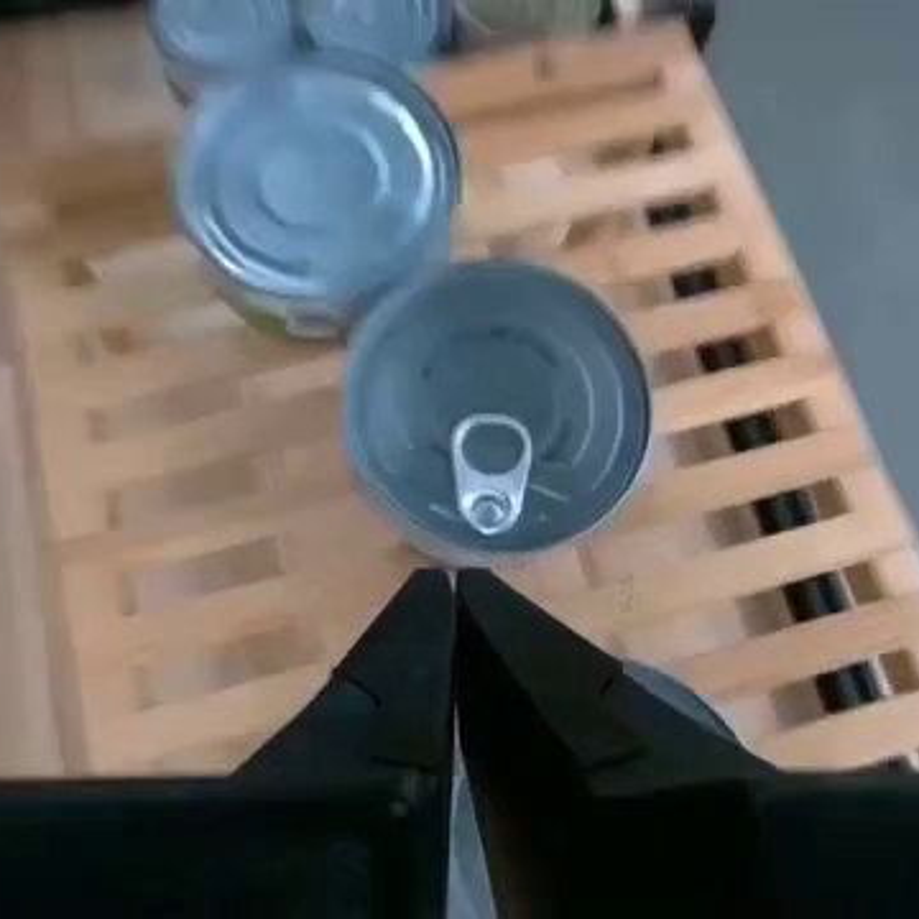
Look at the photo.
<question>Would a 0.1 meters slot accommodate the plain-lidded tin at (320,151) widthwise? Reply YES or NO.</question>
<answer>YES</answer>
<question>Quick one: depth of the plain-lidded tin at (320,151)?</question>
<answer>0.244 meters</answer>
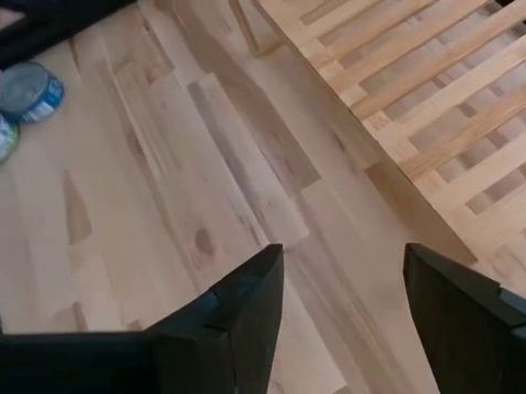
<question>Would a 0.04 meters slot accommodate the blue-labelled tin at (27,92) widthwise? Reply YES or NO.</question>
<answer>NO</answer>
<question>Quick one: depth of the blue-labelled tin at (27,92)?</question>
<answer>0.496 meters</answer>
